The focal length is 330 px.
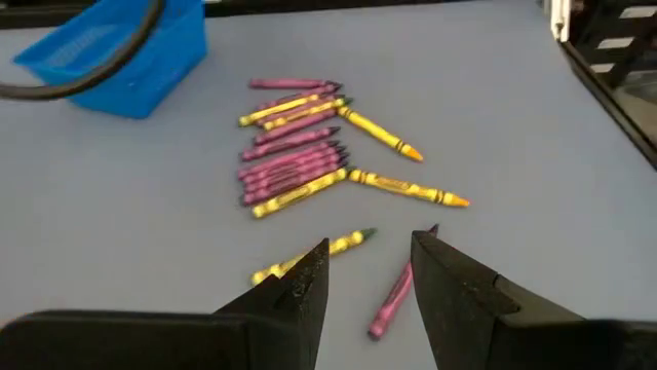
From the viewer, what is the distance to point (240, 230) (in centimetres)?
24.4

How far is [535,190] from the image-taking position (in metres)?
0.258

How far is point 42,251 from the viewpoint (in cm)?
23.9

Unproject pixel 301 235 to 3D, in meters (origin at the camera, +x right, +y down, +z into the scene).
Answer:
(-0.022, 0.034, 0.240)

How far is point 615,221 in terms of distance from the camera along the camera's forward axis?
0.240 meters

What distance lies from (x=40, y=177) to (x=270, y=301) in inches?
12.84

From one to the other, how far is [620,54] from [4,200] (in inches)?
30.48

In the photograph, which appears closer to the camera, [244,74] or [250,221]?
[250,221]

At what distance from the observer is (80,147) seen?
11.89 inches

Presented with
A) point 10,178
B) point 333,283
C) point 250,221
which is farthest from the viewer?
point 10,178

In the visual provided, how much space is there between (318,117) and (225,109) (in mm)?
96

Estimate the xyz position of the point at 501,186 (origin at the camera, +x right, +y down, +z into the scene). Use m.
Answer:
(0.134, -0.001, 0.261)

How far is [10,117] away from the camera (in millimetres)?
329

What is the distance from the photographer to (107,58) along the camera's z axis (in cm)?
36.5

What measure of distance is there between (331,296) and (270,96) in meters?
0.213

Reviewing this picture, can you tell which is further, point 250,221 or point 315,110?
point 315,110

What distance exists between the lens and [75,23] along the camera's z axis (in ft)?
1.091

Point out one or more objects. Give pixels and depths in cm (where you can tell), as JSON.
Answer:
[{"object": "yellow crayon", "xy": [291, 264]}, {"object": "purple crayon", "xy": [390, 302], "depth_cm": 20.5}]
